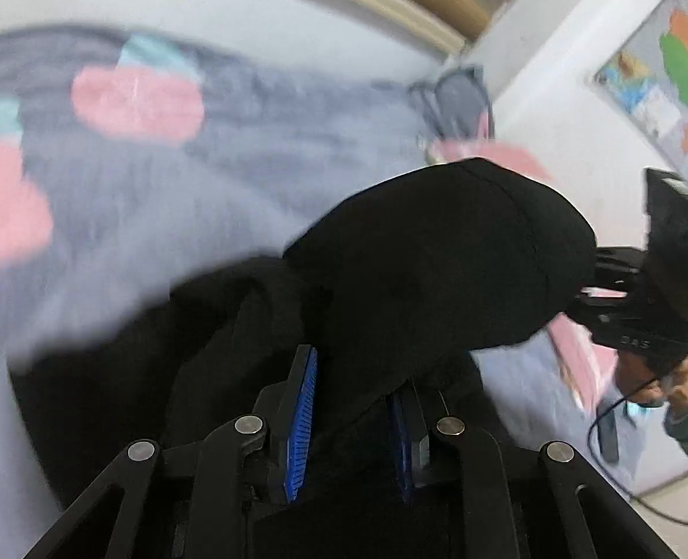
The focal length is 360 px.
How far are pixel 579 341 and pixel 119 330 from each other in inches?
29.82

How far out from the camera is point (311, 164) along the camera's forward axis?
55.1 centimetres

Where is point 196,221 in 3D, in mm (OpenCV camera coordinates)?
(-163, -62, 375)

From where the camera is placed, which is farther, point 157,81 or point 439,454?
point 157,81

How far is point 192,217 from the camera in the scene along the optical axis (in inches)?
14.77

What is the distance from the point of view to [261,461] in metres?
0.077

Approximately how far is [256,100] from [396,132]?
0.348m

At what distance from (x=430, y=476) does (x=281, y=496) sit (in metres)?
0.035

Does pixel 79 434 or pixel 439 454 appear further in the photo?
pixel 79 434

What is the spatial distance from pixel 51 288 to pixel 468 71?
102.0cm

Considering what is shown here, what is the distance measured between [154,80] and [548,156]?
3.381ft

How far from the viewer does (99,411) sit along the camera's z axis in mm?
214

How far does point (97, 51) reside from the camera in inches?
14.55

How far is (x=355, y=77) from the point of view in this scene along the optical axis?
2.624 feet

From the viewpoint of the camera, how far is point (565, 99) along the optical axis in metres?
0.837

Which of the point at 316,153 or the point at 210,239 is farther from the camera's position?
the point at 316,153

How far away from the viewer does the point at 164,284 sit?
0.315 metres

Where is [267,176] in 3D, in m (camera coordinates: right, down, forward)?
(-0.106, -0.142, 0.483)

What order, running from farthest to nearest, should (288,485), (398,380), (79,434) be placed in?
(79,434) > (398,380) > (288,485)

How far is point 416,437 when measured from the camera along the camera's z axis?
0.085 m

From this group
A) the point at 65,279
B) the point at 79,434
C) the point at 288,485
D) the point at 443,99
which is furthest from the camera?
the point at 443,99

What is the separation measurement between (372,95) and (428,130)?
184mm

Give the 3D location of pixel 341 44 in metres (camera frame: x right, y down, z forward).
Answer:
(-0.009, -0.524, 0.690)
